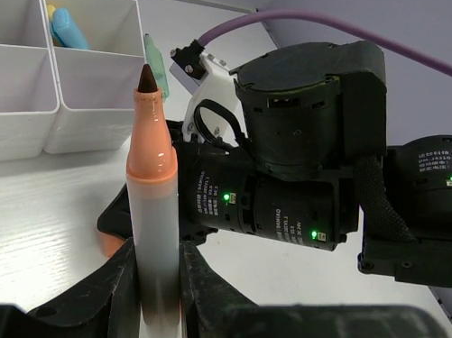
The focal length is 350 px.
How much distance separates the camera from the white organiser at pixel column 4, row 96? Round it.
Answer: approx. 12 in
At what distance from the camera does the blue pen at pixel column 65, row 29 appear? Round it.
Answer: approx. 11 in
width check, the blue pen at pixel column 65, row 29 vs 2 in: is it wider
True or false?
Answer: false
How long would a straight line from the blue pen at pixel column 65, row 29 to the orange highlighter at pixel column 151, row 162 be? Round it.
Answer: approx. 10 in
